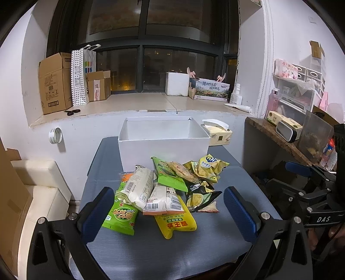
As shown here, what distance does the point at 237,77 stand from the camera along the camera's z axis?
0.820 meters

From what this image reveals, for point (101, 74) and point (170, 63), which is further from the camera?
point (170, 63)

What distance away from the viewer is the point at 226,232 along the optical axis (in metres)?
0.259

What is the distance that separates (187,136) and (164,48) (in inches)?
33.00

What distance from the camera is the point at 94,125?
0.571 m

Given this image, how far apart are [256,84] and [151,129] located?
2.462 feet

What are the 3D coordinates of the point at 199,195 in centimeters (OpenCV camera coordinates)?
(6.9, 10.8, 29.0)

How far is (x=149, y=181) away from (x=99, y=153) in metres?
0.311

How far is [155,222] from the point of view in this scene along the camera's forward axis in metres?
0.284

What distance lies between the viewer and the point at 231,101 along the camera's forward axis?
0.884 meters

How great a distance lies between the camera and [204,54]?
0.952 metres

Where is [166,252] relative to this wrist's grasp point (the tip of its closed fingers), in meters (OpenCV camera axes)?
(-0.008, 0.186, 0.088)

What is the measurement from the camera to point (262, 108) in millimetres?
717

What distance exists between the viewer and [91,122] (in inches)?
21.98

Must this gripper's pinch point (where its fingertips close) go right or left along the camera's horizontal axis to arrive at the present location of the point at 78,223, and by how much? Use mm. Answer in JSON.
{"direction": "left", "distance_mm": 55}

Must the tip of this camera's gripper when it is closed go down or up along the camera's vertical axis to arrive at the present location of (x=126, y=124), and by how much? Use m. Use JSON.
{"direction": "up", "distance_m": 0.139}

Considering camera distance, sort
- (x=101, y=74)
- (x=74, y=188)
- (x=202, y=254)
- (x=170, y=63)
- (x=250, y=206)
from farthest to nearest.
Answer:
(x=170, y=63), (x=74, y=188), (x=101, y=74), (x=202, y=254), (x=250, y=206)

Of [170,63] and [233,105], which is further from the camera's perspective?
[170,63]

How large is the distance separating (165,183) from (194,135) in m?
0.313

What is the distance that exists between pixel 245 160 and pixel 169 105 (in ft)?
2.469

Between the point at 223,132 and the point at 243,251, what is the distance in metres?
0.492

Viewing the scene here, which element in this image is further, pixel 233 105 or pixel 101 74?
pixel 233 105

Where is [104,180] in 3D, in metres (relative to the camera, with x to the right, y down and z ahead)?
(-0.209, 0.101, 0.379)

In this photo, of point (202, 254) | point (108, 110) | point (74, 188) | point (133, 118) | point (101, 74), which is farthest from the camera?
point (74, 188)

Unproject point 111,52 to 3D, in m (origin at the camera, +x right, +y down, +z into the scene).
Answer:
(-0.485, -0.800, 0.802)

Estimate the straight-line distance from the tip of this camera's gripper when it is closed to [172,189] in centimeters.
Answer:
16.1

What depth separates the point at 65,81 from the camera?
0.552 metres
